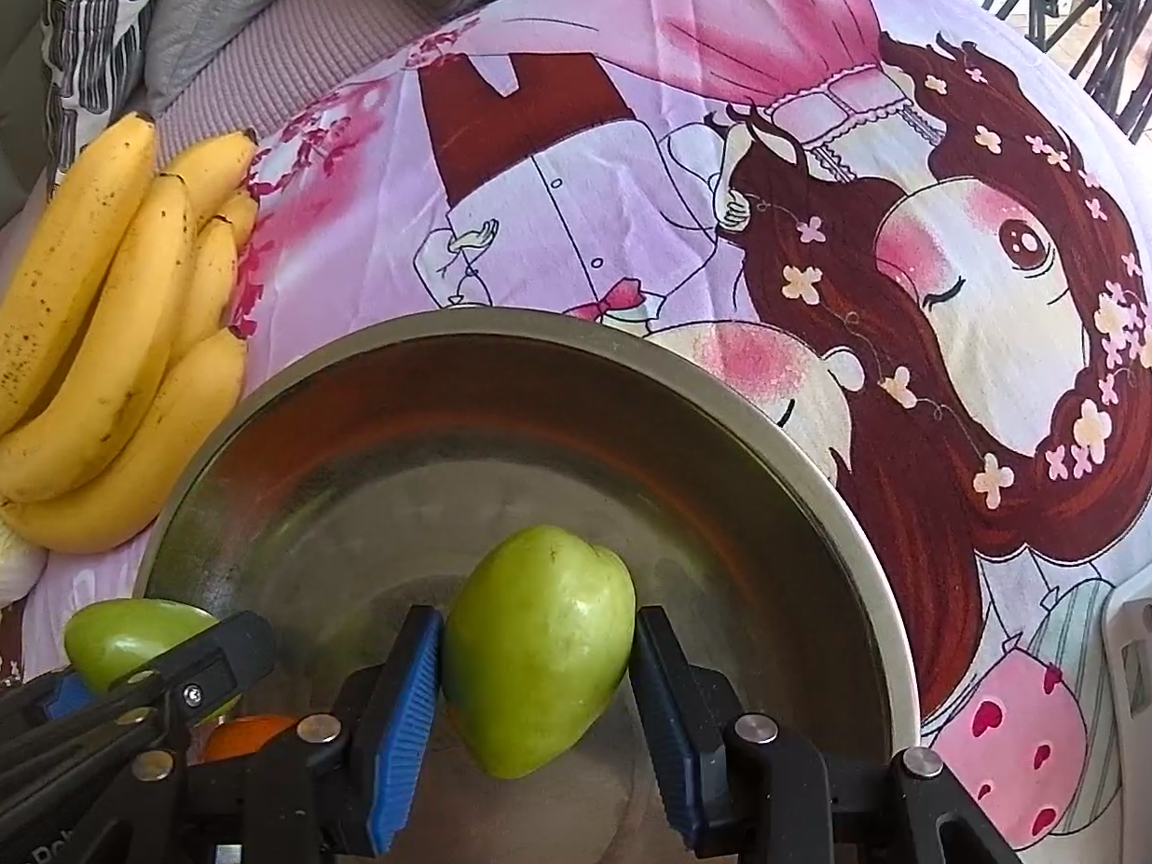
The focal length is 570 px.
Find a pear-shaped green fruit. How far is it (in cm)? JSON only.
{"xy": [537, 638], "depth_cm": 10.2}
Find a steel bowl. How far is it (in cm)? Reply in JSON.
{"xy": [356, 487], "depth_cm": 17.9}
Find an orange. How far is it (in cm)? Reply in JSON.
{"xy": [241, 735], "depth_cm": 13.5}
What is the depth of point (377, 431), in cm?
17.1
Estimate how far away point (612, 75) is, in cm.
19.5
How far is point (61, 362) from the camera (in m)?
0.18
